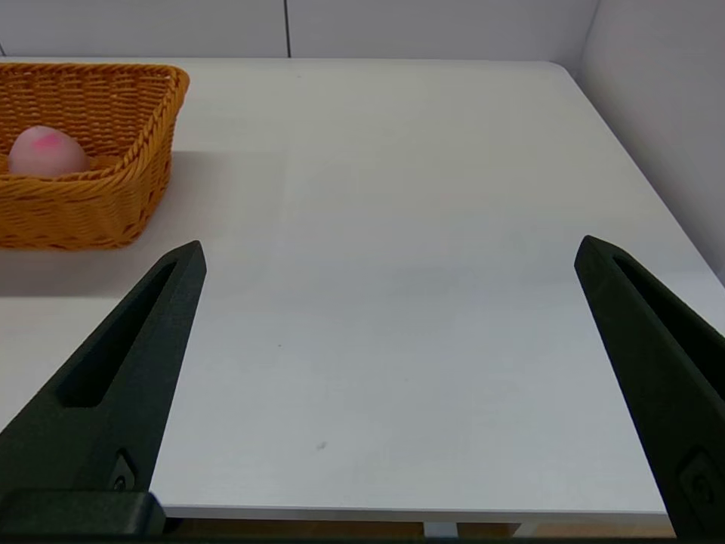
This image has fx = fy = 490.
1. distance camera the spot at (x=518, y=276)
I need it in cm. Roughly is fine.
35 cm.
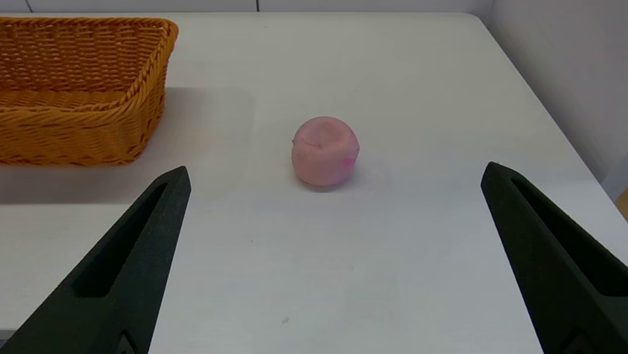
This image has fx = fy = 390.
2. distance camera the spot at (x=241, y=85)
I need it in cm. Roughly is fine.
48 cm.
